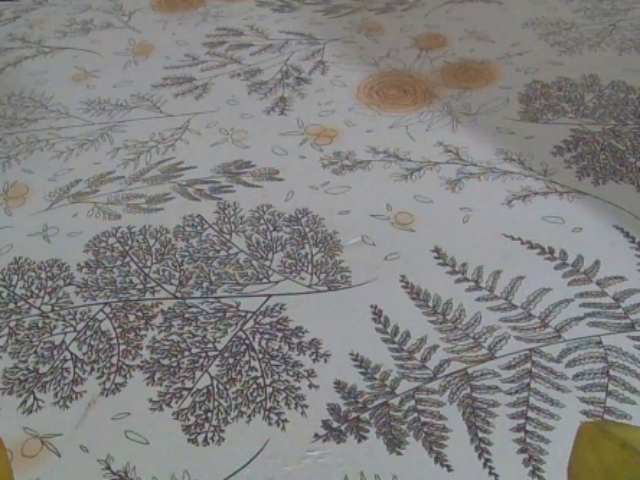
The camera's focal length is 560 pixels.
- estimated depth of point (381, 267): 8.5 inches
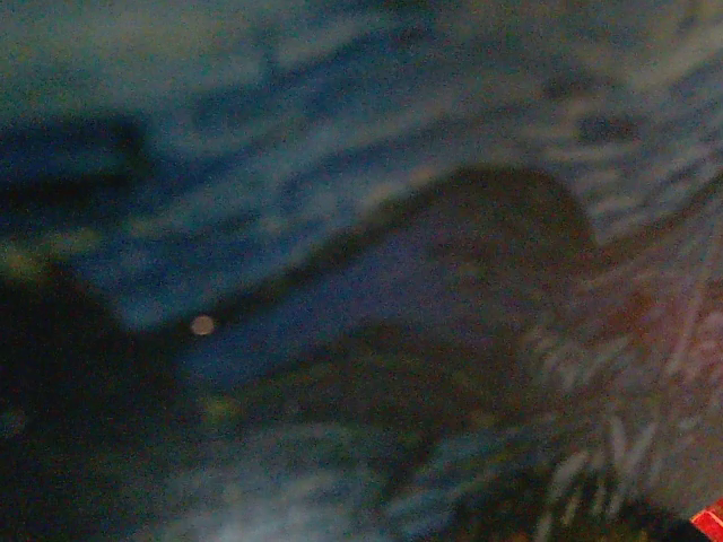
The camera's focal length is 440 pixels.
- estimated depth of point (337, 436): 1.1 inches
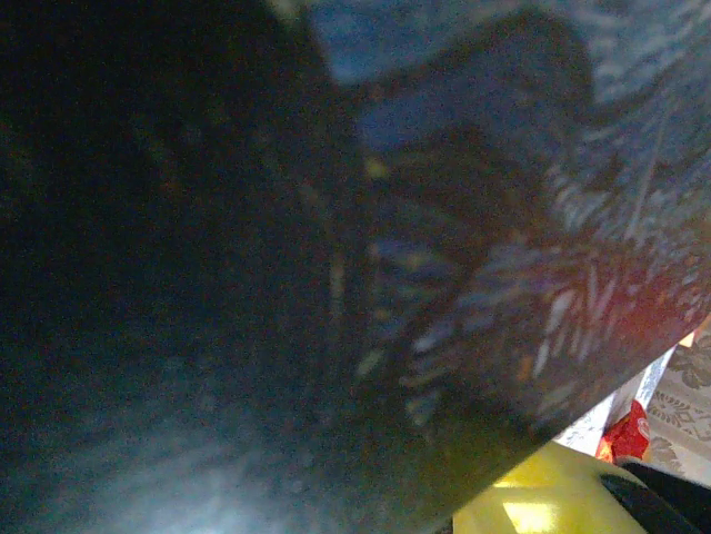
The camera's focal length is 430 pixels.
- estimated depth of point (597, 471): 2.4 inches
